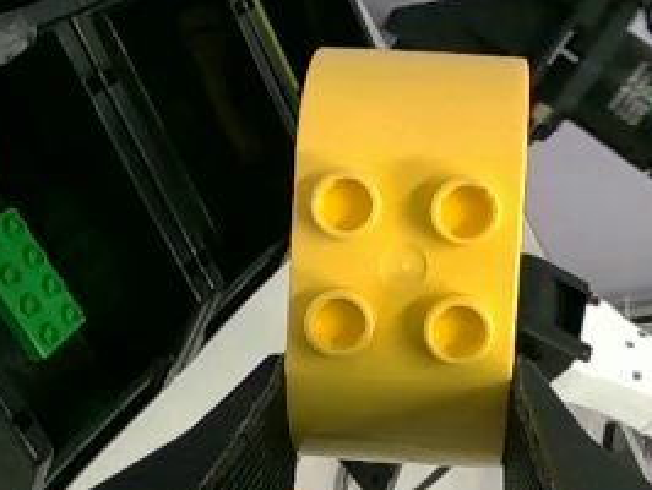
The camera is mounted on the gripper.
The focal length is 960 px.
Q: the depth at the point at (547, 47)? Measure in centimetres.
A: Roughly 44.7 cm from the viewpoint.
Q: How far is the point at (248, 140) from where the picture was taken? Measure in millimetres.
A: Maybe 540 mm.
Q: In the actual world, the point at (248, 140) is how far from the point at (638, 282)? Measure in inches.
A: About 22.3 in, straight-line.
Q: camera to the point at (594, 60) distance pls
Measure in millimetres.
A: It's 452 mm away.
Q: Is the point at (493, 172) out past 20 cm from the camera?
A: no
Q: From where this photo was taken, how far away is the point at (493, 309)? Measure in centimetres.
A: Somewhere near 12.8 cm.
